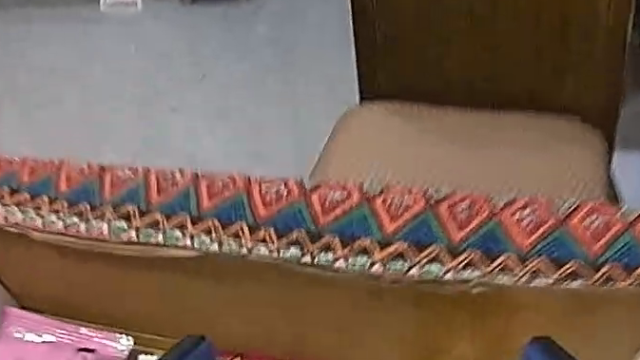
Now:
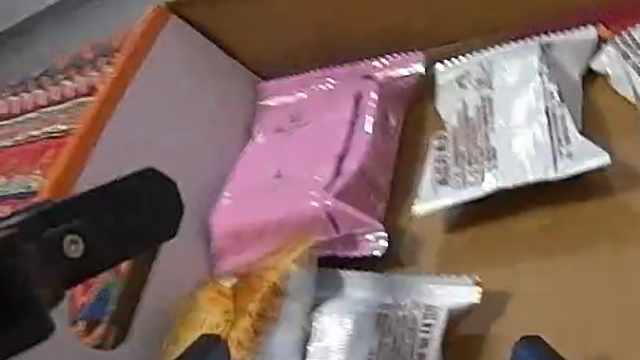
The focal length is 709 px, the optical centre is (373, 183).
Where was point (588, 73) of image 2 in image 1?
out of view
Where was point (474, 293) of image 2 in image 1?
out of view
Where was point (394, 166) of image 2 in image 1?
out of view
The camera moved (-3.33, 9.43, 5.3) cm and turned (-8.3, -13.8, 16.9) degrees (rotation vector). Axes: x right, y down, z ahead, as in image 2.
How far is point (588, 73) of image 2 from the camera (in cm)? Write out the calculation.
Same point in image 1: out of view, so can't triangulate
Depth by eye ~ 23.9 cm
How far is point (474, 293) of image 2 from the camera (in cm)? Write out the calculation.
Same point in image 1: out of view, so can't triangulate
Depth by eye ~ 19.1 cm
